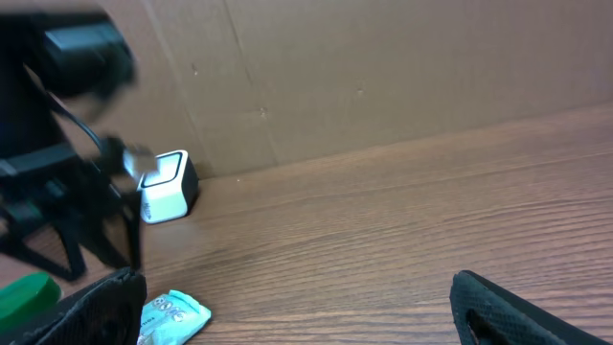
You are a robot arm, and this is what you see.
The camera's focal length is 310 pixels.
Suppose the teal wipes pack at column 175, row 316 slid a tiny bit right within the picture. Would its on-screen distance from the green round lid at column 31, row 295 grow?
yes

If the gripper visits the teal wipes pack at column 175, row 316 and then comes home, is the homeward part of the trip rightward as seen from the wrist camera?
yes

